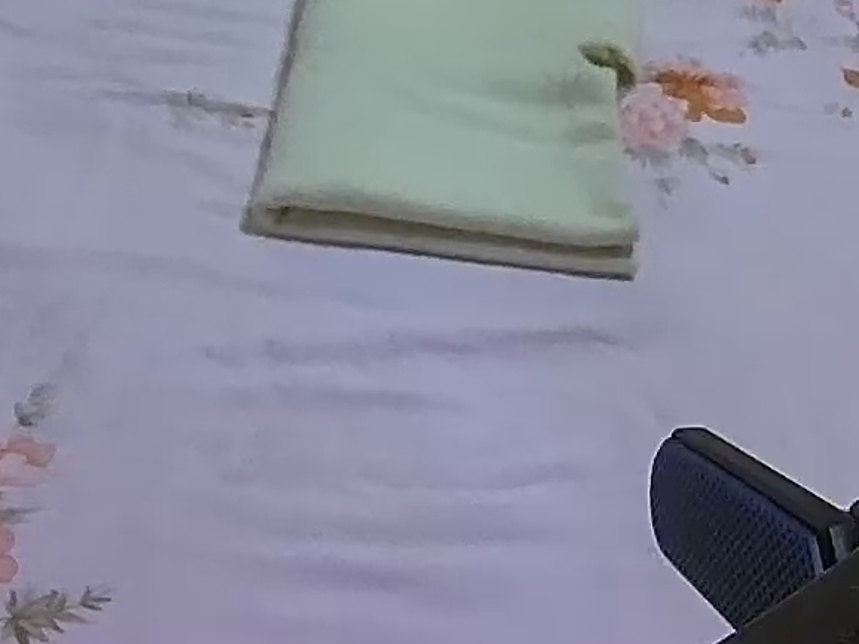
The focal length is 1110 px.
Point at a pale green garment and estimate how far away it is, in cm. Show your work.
Position in the image: (443, 110)
Edges: (286, 70), (615, 110)
Size in pixels = √((615 − 286)² + (110 − 70)²) = 331 px
Physical size ≈ 18.4 cm
Distance = focal length × physical size / size in pixels = 1110 × 18.4 / 331 = 61.7 cm
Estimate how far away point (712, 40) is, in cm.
67.7
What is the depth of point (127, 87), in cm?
58.7
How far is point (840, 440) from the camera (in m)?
0.403
